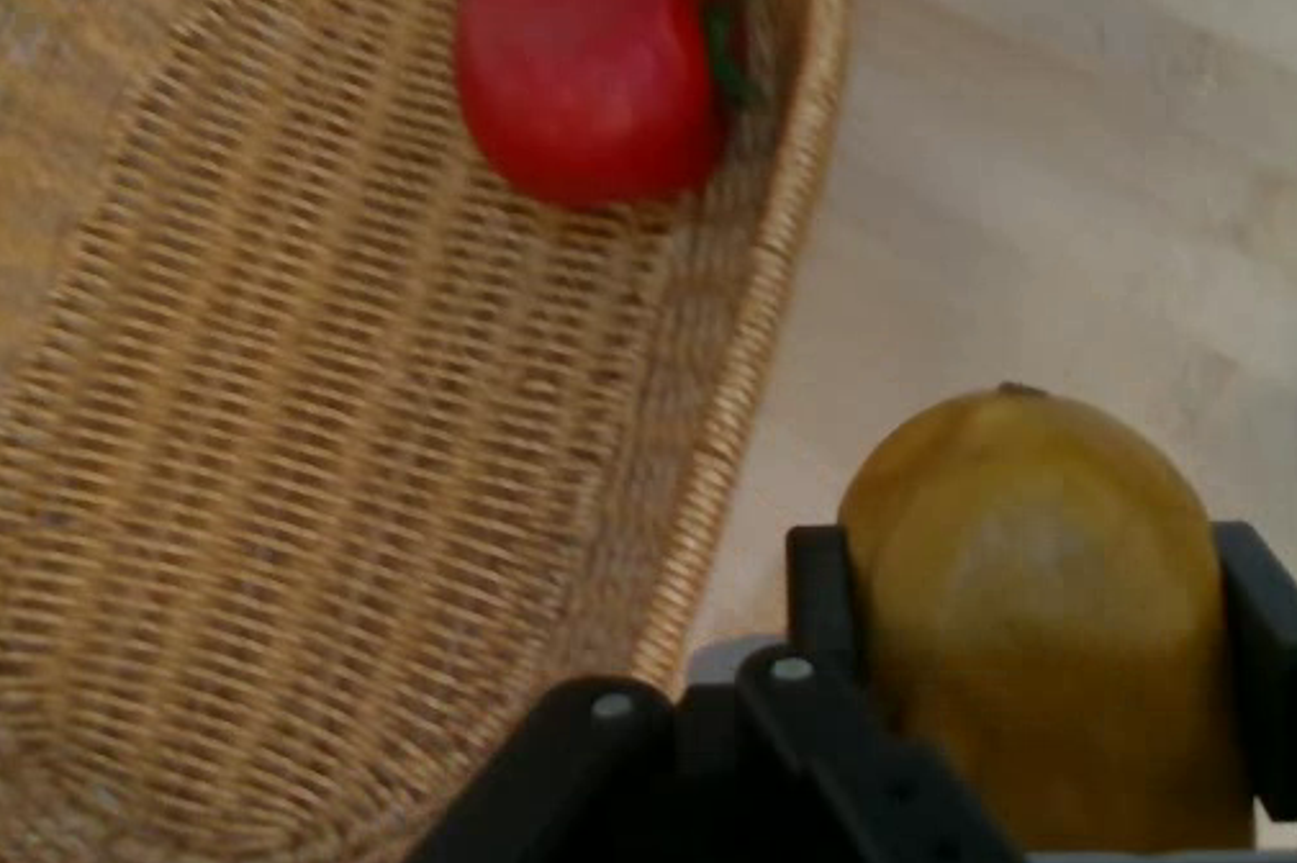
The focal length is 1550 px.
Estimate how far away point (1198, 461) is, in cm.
36.6
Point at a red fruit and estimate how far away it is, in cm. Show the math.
Position in the image: (599, 39)
Edge pixels: (454, 58), (739, 45)
Size in the image = sqrt((739 - 454)^2 + (58 - 45)^2) = 285 px
Actual size: about 6.8 cm
Distance = focal length * actual size / size in the image = 1550 * 6.8 / 285 = 37.0 cm
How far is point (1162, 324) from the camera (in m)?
0.378
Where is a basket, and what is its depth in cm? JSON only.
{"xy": [319, 445], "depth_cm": 41.1}
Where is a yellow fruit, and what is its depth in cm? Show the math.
Position in the image: (1028, 545)
Edge pixels: (868, 664), (1221, 597)
Size in the image = sqrt((1221 - 868)^2 + (664 - 597)^2) = 359 px
Actual size: about 3.7 cm
Distance = focal length * actual size / size in the image = 1550 * 3.7 / 359 = 16.0 cm
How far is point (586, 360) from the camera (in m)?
0.401
